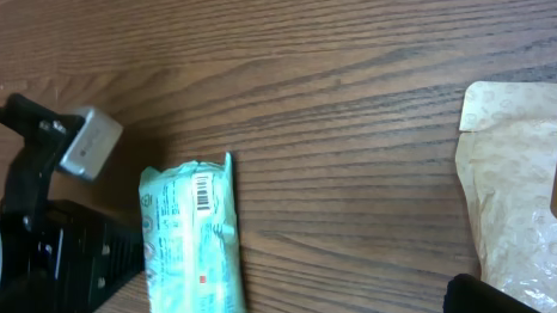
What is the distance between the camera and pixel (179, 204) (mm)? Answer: 262 mm.
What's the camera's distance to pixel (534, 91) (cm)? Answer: 20.3 cm, roughly.
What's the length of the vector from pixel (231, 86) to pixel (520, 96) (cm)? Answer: About 17.9 cm apart.
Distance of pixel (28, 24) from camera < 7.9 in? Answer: nope
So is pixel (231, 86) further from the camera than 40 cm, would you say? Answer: nope
